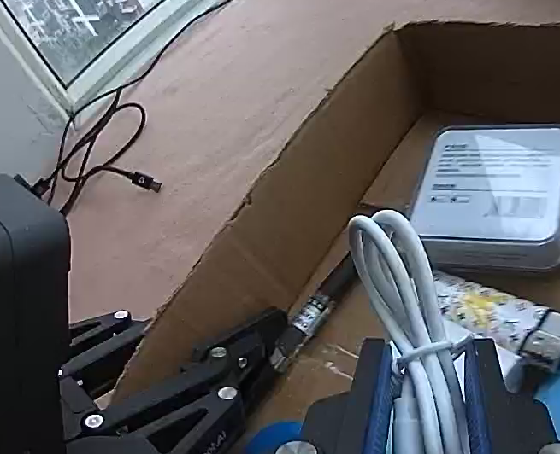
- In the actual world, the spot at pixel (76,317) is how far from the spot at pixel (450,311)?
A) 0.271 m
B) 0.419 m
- A
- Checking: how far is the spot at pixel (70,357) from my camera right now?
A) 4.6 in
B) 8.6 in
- B
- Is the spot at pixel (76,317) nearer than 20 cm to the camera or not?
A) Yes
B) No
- B
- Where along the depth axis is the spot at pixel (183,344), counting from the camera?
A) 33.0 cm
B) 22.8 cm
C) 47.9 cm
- B
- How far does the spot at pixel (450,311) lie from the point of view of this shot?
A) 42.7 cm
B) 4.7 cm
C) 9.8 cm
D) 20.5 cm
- D
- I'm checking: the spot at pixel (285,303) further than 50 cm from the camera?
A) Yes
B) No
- B
